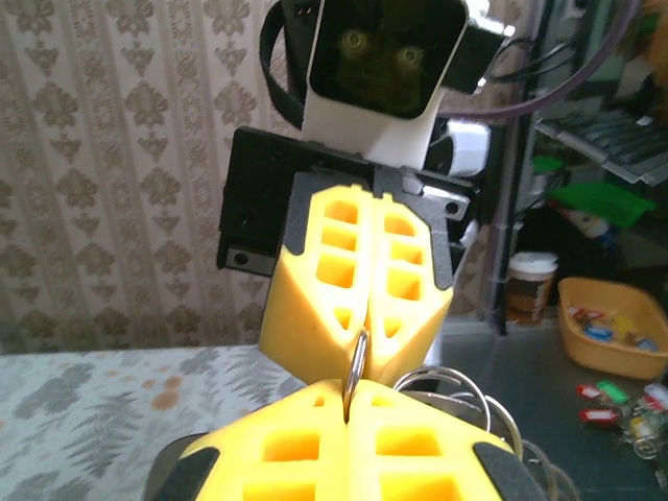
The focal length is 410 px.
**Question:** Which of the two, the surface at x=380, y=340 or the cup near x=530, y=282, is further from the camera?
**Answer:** cup near x=530, y=282

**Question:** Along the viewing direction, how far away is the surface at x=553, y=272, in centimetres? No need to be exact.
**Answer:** 80

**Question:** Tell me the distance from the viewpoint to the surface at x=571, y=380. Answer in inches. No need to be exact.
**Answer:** 27

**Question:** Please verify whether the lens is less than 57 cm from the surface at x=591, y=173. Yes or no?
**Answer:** no

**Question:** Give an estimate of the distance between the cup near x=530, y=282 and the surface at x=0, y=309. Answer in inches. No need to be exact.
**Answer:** 41

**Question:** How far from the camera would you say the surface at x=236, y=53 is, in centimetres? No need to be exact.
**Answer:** 62

